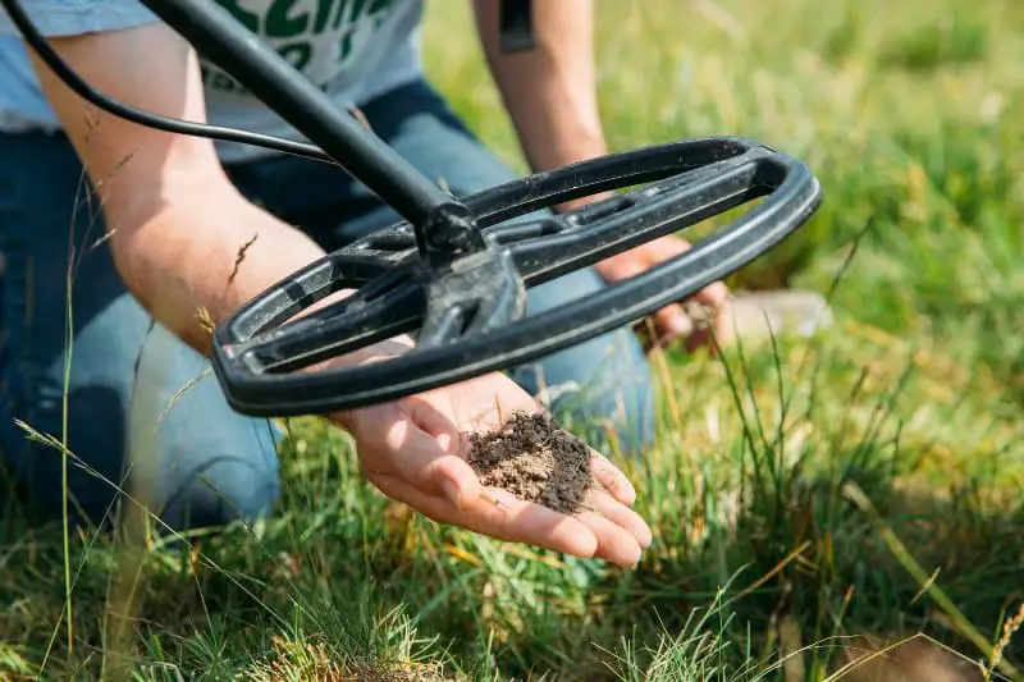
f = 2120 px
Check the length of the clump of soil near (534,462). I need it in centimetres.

about 7.2 centimetres

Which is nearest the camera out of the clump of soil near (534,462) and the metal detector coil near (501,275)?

the metal detector coil

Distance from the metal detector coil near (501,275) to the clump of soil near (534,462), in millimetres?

about 182 millimetres

